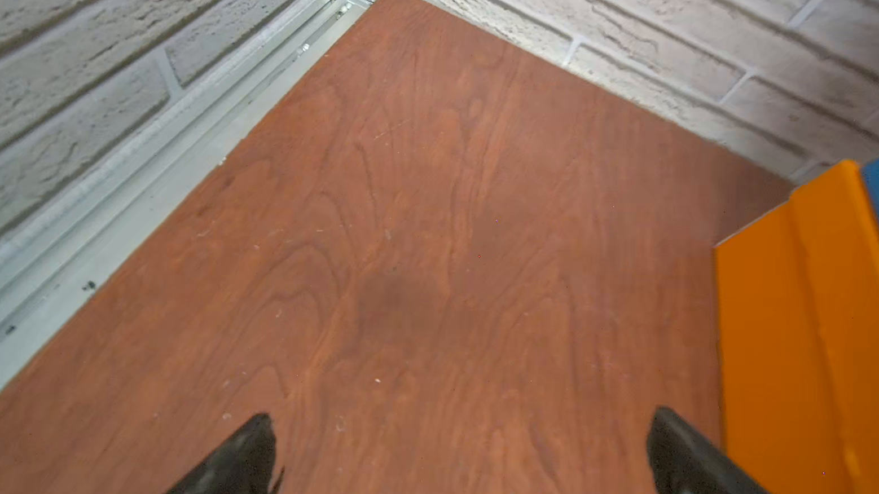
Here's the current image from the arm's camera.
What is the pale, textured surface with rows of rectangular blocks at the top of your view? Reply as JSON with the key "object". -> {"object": "brick-patterned wall"}
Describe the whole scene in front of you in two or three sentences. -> I'm looking down at a mostly bare, reddish-brown wood-grain surface with a few light specks on it, in a corner between pale brick-patterned walls. A white strip or ledge runs along the left side, and a bright orange, box-like object stands at the right edge. Two blurry dark gripper tips show at the bottom of the view.
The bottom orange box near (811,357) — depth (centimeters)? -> about 23.0 cm
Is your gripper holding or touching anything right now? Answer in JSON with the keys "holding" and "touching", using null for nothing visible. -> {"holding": null, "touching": null}
